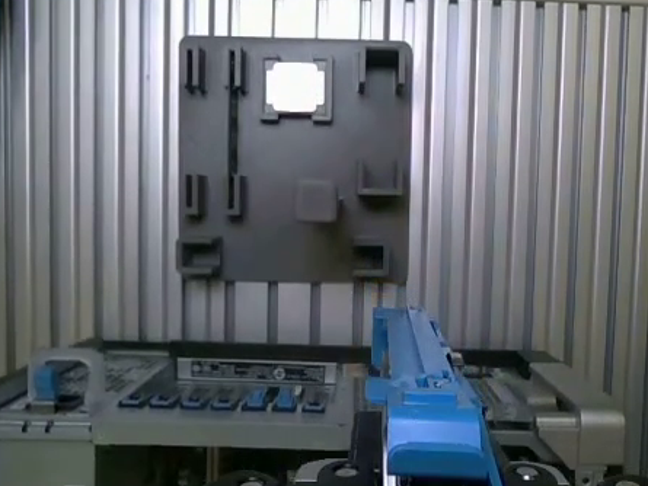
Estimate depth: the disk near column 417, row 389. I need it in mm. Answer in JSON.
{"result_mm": 131}
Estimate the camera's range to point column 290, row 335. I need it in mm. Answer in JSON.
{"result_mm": 530}
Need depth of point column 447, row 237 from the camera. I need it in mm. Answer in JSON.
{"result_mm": 523}
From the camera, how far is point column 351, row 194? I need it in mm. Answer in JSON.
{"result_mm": 519}
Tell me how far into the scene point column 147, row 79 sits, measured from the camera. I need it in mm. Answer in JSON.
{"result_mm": 534}
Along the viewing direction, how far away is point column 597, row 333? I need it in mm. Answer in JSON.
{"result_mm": 518}
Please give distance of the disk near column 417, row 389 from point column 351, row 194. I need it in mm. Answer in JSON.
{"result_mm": 396}
